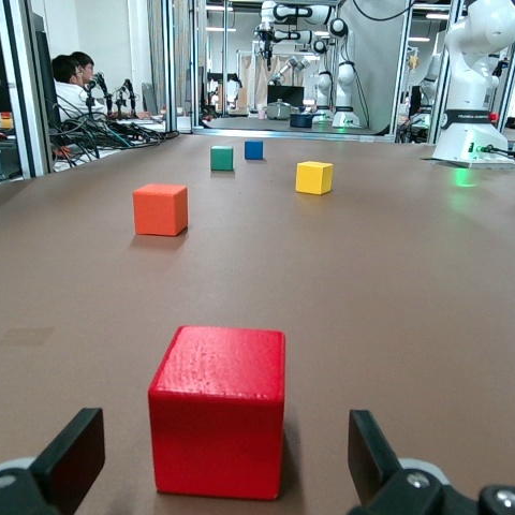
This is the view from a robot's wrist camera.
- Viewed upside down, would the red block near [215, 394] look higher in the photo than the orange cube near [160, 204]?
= yes
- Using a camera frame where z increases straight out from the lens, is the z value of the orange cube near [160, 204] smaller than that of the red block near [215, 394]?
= no
